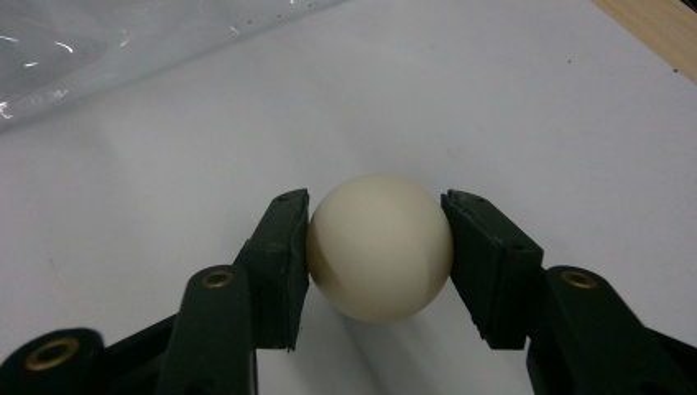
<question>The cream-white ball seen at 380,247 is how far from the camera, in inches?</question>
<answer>I'd estimate 3.0 in.</answer>
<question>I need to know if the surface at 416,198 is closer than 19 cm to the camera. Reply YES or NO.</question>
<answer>YES</answer>
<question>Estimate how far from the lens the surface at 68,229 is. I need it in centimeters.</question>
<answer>12.9 cm.</answer>
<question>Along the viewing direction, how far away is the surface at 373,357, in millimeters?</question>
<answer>It's 120 mm away.</answer>
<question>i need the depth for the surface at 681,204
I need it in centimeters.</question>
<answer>15.4 cm, roughly.</answer>
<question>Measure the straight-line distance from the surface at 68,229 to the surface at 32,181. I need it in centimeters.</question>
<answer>I get 2.7 cm.</answer>
